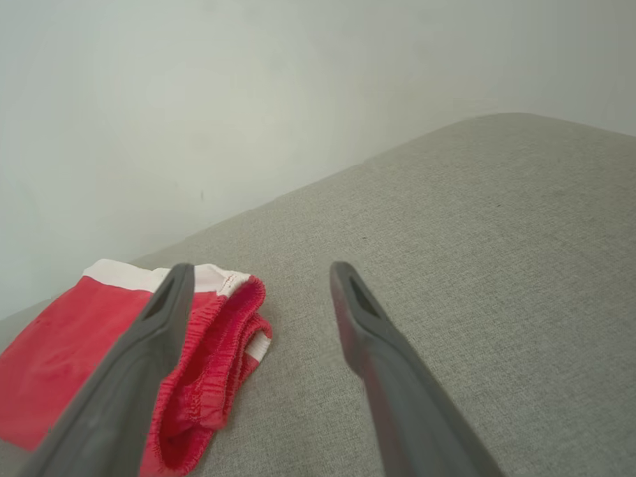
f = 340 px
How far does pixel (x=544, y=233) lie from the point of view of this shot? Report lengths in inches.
9.2 inches.
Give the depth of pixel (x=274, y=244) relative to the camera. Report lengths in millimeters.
320 millimeters.
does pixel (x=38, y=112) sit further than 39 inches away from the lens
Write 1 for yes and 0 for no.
0
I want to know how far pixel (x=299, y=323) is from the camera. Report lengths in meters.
0.231 meters.
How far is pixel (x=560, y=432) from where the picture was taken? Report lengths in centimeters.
14.9 centimeters.
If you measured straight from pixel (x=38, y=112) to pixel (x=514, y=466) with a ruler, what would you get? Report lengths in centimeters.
63.0 centimeters.
